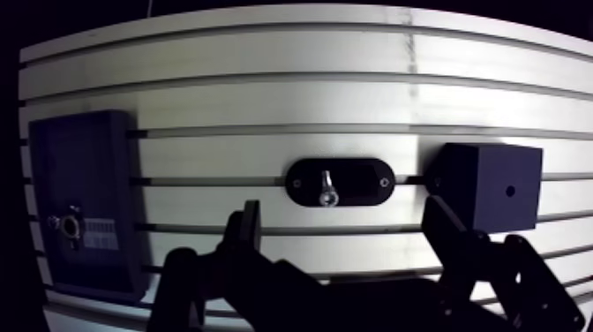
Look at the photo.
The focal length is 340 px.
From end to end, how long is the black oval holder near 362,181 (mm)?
Roughly 106 mm.
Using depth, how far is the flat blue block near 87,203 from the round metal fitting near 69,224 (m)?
Roughly 0.041 m.
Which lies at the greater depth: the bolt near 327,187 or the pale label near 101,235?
The pale label.
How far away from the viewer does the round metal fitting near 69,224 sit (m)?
Roughly 0.338 m.
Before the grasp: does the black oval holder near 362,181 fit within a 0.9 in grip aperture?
Nope.
